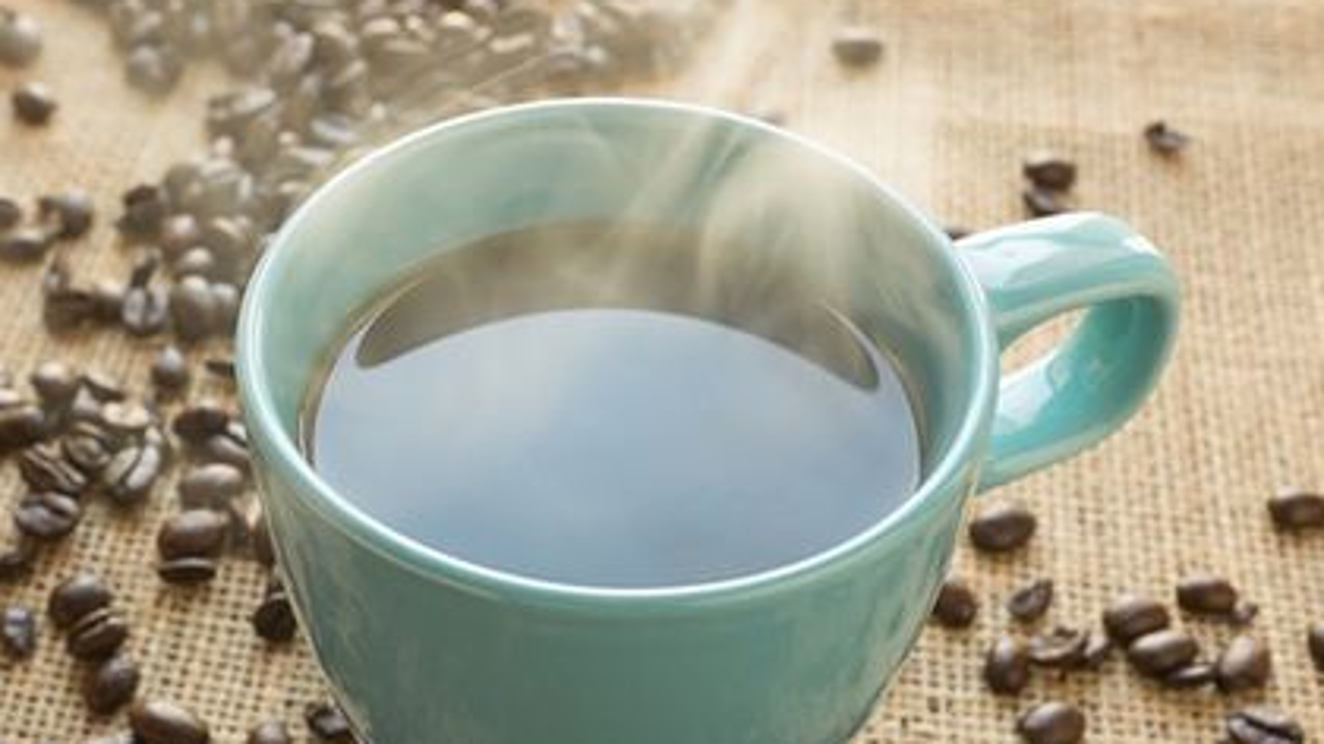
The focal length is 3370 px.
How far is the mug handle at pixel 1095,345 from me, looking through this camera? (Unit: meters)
0.455 meters
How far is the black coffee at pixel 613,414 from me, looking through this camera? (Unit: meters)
0.449 meters
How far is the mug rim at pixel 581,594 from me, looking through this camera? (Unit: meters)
0.396 meters
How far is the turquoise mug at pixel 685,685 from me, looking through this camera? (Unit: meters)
0.406 meters
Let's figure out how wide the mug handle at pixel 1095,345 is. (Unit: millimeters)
34 millimeters
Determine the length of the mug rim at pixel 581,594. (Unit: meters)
0.093 meters
